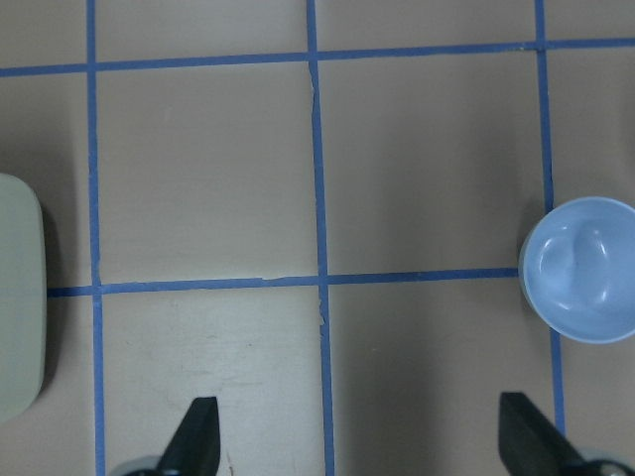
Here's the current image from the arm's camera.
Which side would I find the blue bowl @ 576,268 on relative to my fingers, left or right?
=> Right.
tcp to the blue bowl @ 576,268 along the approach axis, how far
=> Roughly 32.4 centimetres.
